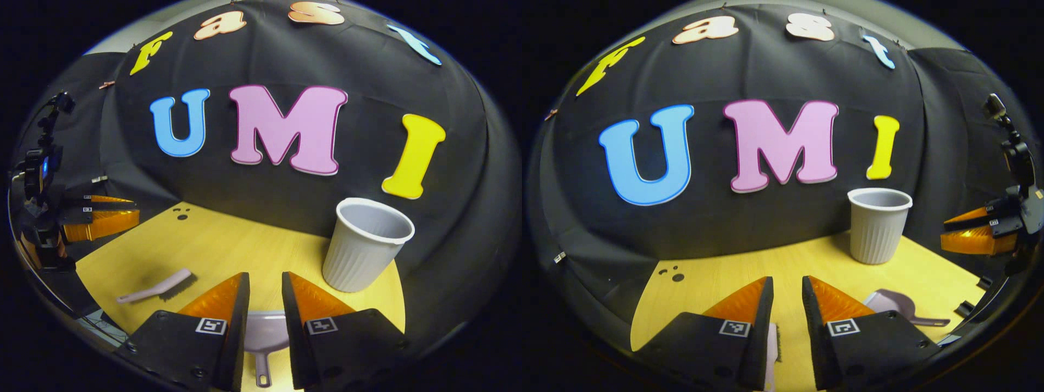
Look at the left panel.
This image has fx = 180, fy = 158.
What depth does the camera see the bin at (368, 246) at?
Options: 290 millimeters | 190 millimeters | 444 millimeters | 679 millimeters
Answer:
290 millimeters
I'd like the distance from the camera to the pale pink small broom at (155, 288).
Options: 851 millimeters | 313 millimeters | 517 millimeters | 1403 millimeters
Answer:
313 millimeters
Does the spot at (351, 296) fall at a range of less than 220 millimeters from the camera?
Options: No | Yes
Answer:
No
Which of the spot at (195, 232) and the spot at (303, 110) is at the front, depth-wise?
Options: the spot at (303, 110) | the spot at (195, 232)
Answer:
the spot at (303, 110)
Judge whether the spot at (318, 121) lies more than 200 millimeters away from the camera.
Options: No | Yes
Answer:
Yes
For the spot at (221, 148) and the spot at (168, 302), whose distance to the camera is larger?
Options: the spot at (221, 148) | the spot at (168, 302)
Answer:
the spot at (221, 148)
How far is it from the bin at (368, 246) over to the pale pink small broom at (155, 288)?
Options: 1266 millimeters | 505 millimeters | 799 millimeters
Answer:
505 millimeters
I want to know how far the spot at (139, 120) is from the camera.
Options: 1094 millimeters | 643 millimeters
Answer:
643 millimeters
